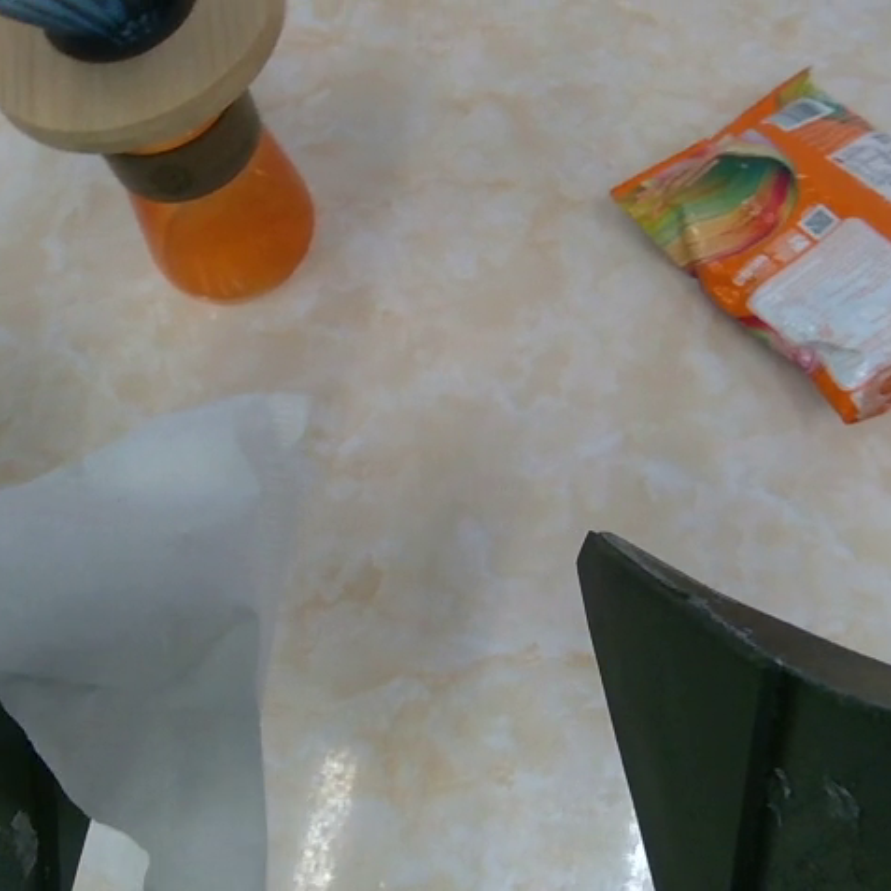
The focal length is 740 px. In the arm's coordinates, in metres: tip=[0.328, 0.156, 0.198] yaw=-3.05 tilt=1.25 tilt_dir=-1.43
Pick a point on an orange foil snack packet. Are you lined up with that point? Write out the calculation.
Orange foil snack packet: pixel (817, 226)
Going straight down, the gripper lands at: (426, 649)
Offset right in the image ~ 0.179 m
Offset up in the image ~ 0.174 m
Image right, in the arm's axes = (cos(yaw), sin(yaw)) = (cos(-3.05), sin(-3.05)) = (-0.996, -0.091)
Image up, in the arm's axes = (-sin(yaw), cos(yaw)) = (0.091, -0.996)
Move = offset right * image right + offset up * image up = 0.179 * (-0.996, -0.091) + 0.174 * (0.091, -0.996) = (-0.162, -0.190) m
New position = tip + move = (0.328, 0.156) + (-0.162, -0.190) = (0.166, -0.034) m
Distance to move = sqrt((-0.162)**2 + (-0.190)**2) = 0.250 m
Lined up (within 0.02 m)? 0.250 >= 0.02, so no
